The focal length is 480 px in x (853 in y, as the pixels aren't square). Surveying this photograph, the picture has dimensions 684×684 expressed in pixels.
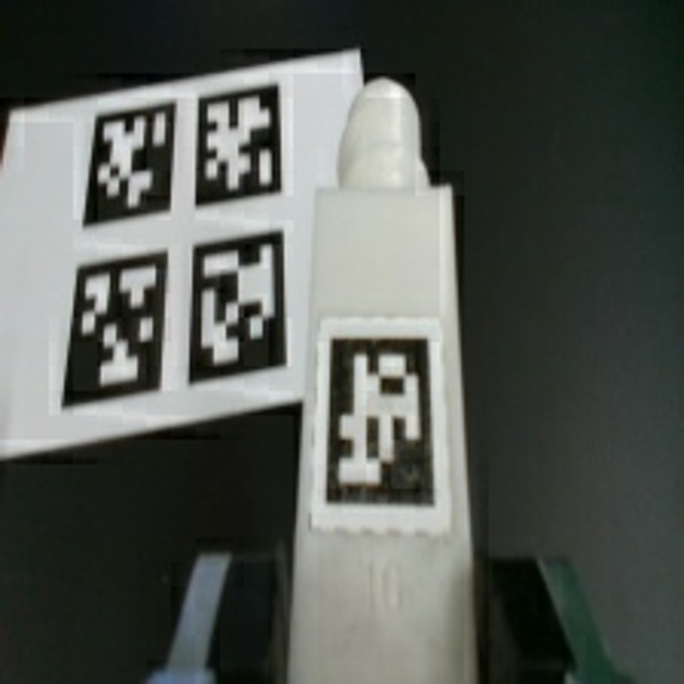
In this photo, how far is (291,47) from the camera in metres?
0.299

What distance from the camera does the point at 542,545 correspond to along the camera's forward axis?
0.208 meters

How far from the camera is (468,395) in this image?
229 mm

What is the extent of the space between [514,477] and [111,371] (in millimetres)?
194

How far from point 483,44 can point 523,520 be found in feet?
0.548

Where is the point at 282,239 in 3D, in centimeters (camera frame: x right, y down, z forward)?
(-3.5, -2.9, 25.8)

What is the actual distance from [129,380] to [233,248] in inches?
2.49

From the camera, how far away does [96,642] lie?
0.666ft

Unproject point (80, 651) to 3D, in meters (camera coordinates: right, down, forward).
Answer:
(-0.111, 0.074, 0.202)

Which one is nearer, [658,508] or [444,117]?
[658,508]

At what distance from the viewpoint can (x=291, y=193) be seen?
10.50 inches

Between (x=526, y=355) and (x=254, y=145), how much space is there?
161 millimetres

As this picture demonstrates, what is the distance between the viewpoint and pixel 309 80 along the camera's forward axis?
0.290 m

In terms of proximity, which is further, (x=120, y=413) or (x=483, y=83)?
(x=483, y=83)

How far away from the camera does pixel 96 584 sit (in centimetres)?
21.0

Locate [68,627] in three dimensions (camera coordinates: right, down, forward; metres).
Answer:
(-0.118, 0.069, 0.205)

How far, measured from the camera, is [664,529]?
20.8 centimetres

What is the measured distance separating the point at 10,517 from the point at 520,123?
28.2cm

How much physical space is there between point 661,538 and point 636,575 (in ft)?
0.051

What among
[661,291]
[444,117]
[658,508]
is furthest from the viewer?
[444,117]

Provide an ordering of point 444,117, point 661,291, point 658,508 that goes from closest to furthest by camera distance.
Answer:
point 658,508 < point 661,291 < point 444,117

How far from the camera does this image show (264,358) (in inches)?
9.38

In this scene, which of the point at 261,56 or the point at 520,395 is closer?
the point at 520,395
